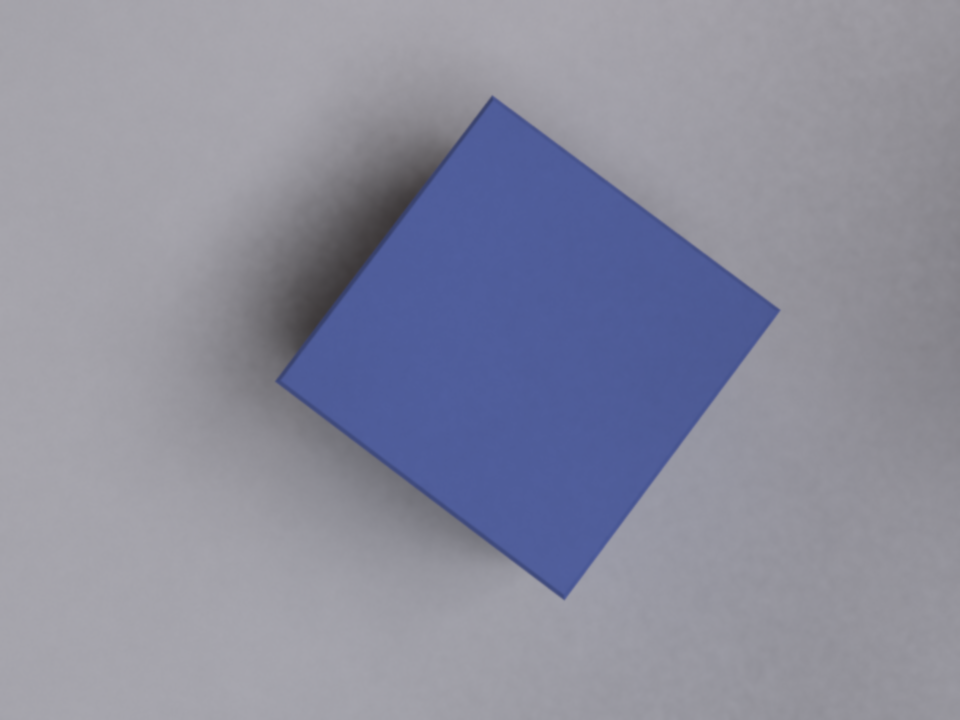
1. Need the camera-distance difference: the spot at x=488, y=675 minus the cube at x=528, y=347.
The front-to-back separation from the cube at x=528, y=347 back to the spot at x=488, y=675 is 54 millimetres.
2. I want to know how far the spot at x=746, y=275 is from the camera.
The photo places the spot at x=746, y=275 at a depth of 274 millimetres.
3. At what distance from the camera does the spot at x=552, y=487 appear?
The range from the camera to the spot at x=552, y=487 is 215 millimetres.
4. Tell me the distance from the viewpoint to the spot at x=701, y=275.
Relative to the camera, the spot at x=701, y=275 sits at a depth of 216 millimetres.
5. Where along the depth axis is the spot at x=647, y=409, counting from the camera?
From where the picture was taken, the spot at x=647, y=409 is about 216 millimetres away.
6. In this picture, how far from the camera is the spot at x=539, y=317?
In this image, the depth of the spot at x=539, y=317 is roughly 216 millimetres.
